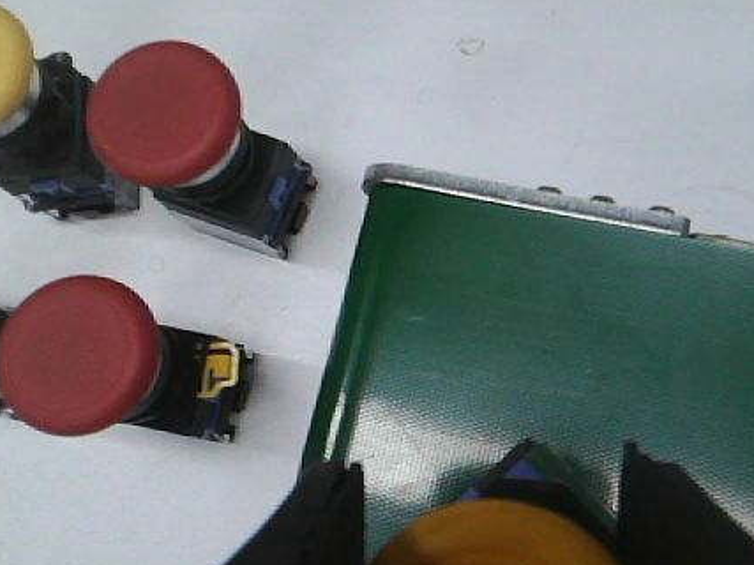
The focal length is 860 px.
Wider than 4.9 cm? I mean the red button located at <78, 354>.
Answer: No.
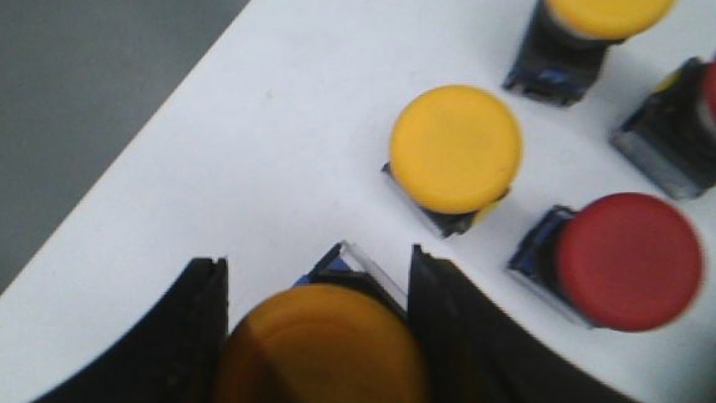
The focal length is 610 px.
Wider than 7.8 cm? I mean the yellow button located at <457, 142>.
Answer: No.
